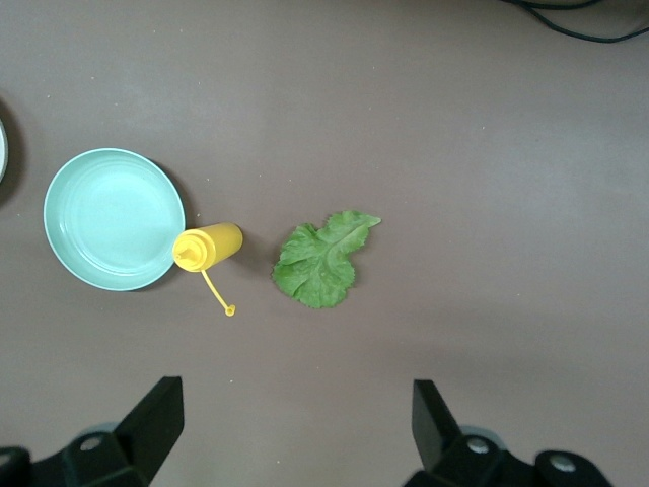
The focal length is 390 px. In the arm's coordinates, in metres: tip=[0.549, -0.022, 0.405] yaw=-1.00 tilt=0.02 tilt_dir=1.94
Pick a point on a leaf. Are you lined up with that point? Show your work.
Leaf: at (314, 273)
Where the gripper would land: (323, 256)
Offset right in the image ≈ -0.012 m
Offset up in the image ≈ -0.024 m
Image right, in the arm's axes = (cos(yaw), sin(yaw)) = (cos(-1.00), sin(-1.00)) = (0.540, -0.841)
Image up, in the arm's axes = (-sin(yaw), cos(yaw)) = (0.841, 0.540)
Move = offset right · image right + offset up · image up = -0.012 · (0.540, -0.841) + (-0.024) · (0.841, 0.540) = (-0.027, -0.003) m
Goal = tip + move = (0.549, -0.022) + (-0.027, -0.003) = (0.522, -0.025) m
Distance to move = √((-0.027)² + (-0.003)²) = 0.027 m
Lined up (within 0.02 m)? 0.027 ≥ 0.02, so no
